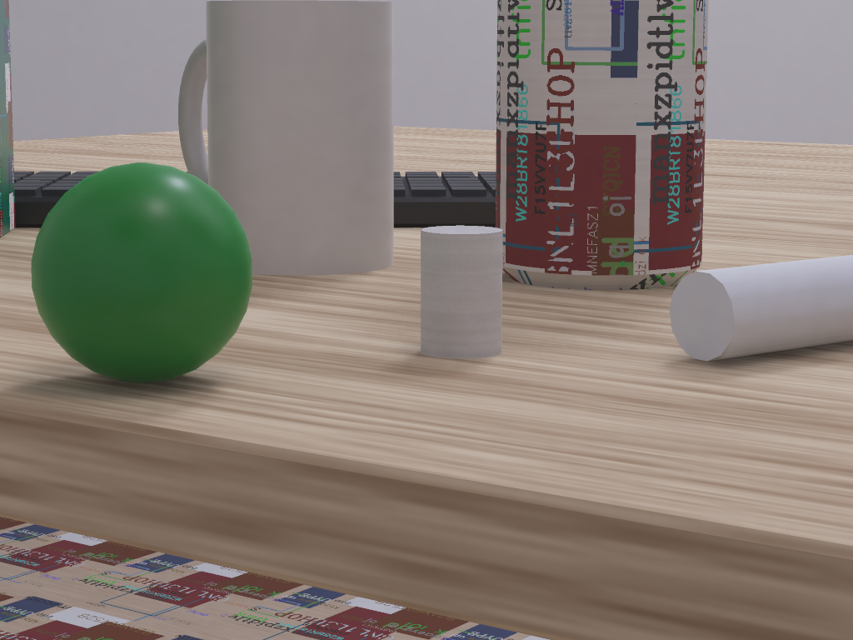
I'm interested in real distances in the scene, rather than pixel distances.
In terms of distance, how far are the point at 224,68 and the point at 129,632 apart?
2663mm

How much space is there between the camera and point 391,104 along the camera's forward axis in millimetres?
720

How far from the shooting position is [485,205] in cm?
87.0

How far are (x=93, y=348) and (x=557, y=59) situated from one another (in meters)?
0.244

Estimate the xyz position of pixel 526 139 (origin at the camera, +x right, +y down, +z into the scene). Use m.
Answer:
(0.035, -0.064, 0.664)

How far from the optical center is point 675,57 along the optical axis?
2.150 ft

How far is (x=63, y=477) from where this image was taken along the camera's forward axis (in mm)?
454

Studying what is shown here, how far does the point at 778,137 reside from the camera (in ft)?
11.999

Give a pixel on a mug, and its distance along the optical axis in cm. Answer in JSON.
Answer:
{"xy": [297, 129], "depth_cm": 69.4}

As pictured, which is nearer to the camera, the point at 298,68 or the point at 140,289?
the point at 140,289

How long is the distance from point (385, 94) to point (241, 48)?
0.057 meters

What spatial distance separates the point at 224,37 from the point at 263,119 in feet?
0.114

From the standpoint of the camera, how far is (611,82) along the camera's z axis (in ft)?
2.128

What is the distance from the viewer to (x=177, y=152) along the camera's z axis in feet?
4.540

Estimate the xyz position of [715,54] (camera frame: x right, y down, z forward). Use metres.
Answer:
(0.562, -0.516, 3.666)

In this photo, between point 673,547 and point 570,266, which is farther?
point 570,266

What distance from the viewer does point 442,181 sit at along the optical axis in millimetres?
962

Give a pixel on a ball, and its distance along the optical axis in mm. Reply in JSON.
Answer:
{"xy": [142, 272], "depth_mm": 460}

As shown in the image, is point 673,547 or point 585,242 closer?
point 673,547
